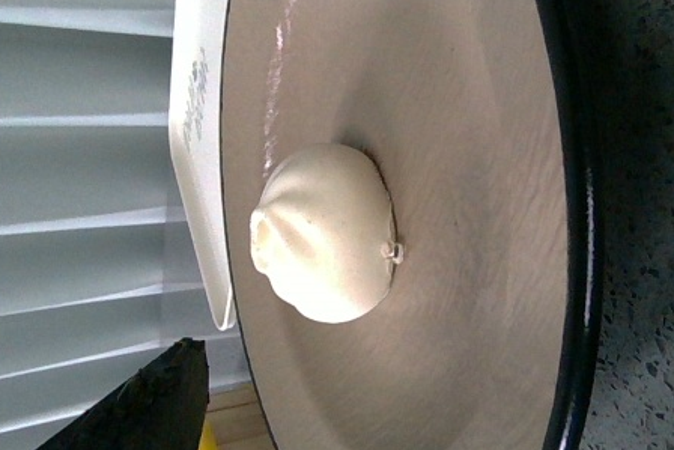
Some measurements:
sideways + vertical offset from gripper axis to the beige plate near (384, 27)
left by 0.9 centimetres and up by 3.0 centimetres

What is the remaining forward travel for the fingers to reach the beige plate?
around 11.1 centimetres

